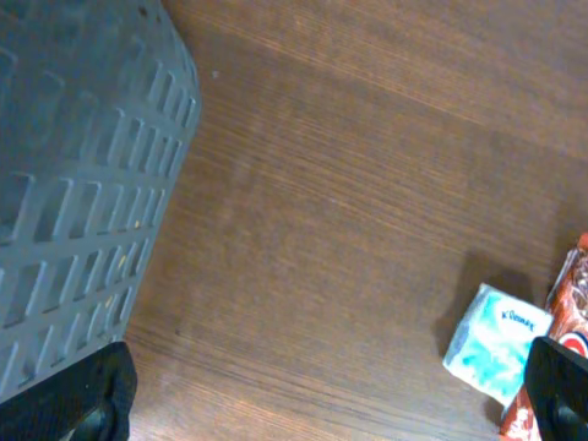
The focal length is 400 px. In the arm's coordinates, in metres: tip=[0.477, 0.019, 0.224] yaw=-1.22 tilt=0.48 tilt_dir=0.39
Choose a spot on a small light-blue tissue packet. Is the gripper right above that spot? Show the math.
Small light-blue tissue packet: at (501, 324)
Where the gripper would land: (337, 270)
Offset right in the picture ≈ 0.122 m
Offset up in the picture ≈ -0.036 m
Picture right, in the arm's axes = (cos(yaw), sin(yaw)) = (cos(-1.22), sin(-1.22)) = (0.344, -0.939)
Picture up, in the arm's axes = (-sin(yaw), cos(yaw)) = (0.939, 0.344)
Move = offset right × picture right + offset up × picture up = 0.122 × (0.344, -0.939) + (-0.036) × (0.939, 0.344) = (0.008, -0.127) m
Goal = tip + move = (0.477, 0.019) + (0.008, -0.127) = (0.485, -0.108) m
Distance to move = √(0.008² + (-0.127)²) = 0.127 m
Lined up (within 0.02 m)? 0.127 ≥ 0.02, so no
